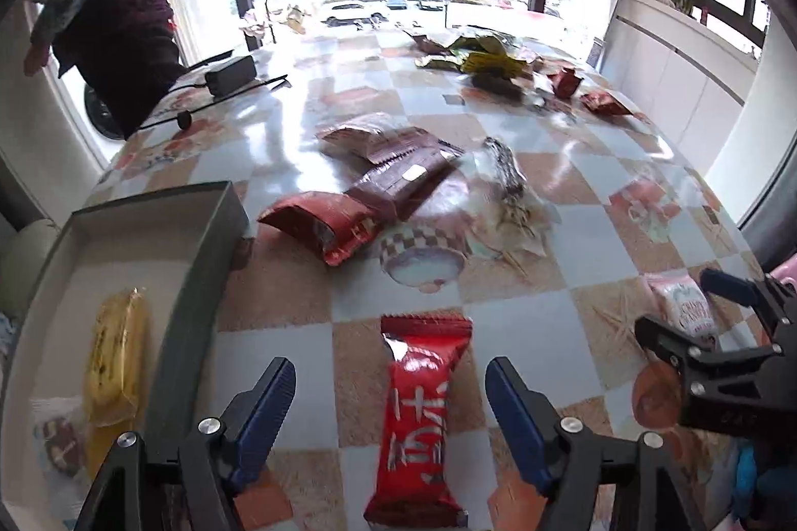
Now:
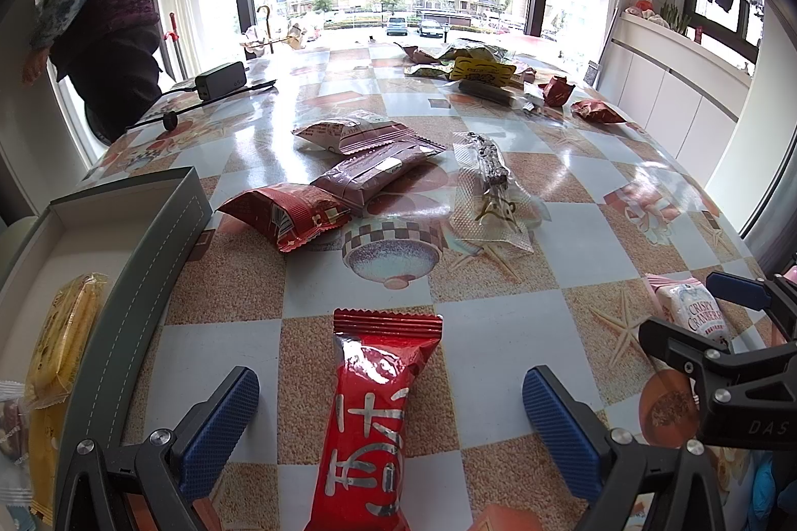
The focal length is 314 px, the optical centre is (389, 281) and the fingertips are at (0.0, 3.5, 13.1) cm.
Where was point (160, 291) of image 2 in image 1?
[211, 301]
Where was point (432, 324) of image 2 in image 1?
[464, 326]
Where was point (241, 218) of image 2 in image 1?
[281, 228]
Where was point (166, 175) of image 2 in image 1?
[203, 187]
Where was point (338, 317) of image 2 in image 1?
[385, 323]
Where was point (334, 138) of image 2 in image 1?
[360, 144]
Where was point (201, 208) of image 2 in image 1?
[239, 218]
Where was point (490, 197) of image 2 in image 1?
[508, 206]
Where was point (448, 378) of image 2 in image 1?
[476, 370]
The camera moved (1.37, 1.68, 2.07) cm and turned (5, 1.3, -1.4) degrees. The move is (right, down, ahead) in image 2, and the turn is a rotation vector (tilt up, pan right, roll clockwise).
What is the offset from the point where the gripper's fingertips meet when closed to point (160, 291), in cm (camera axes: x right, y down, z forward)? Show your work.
Match in image 1: (211, 301)
Lens distortion: too large to triangulate
Estimated depth ≈ 12.7 cm
Right of the camera ≈ -11.6 cm
Down from the camera ≈ 0.5 cm
Offset = (right, down, depth) − fingertips = (-11.6, 0.5, 12.7) − (0.0, 3.5, 13.1) = (-11.6, -3.0, -0.4) cm
Between the fingers? no
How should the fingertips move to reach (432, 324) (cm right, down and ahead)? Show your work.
Match in image 1: (464, 326)
Lens distortion: small
Without the rotation = (464, 326) rotated by (-5, -1.3, 1.4) degrees = (456, 356)
Disparity in y = 356 − 324 = 32 px
Pixels from centre = 356 − 281 = 75 px
Depth = (focal length × move down − pixels from centre × move ahead) / disparity = (314 × 1.68 − 75 × 2.07) / 32 = (527.52 − 155.25) / 32 = 372.27 / 32 = 11.6 cm
Right of the camera = (x − centre x) × depth / focal length = (432 − 389) × 11.6 / 314 = 1.6 cm
Down from the camera = (y − centre y) × depth / focal length = (324 − 281) × 11.6 / 314 = 1.6 cm
Offset = (right, down, depth) − fingertips = (1.6, 1.6, 11.6) − (0.0, 3.5, 13.1) = (1.6, -1.9, -1.5) cm
Between the fingers? no
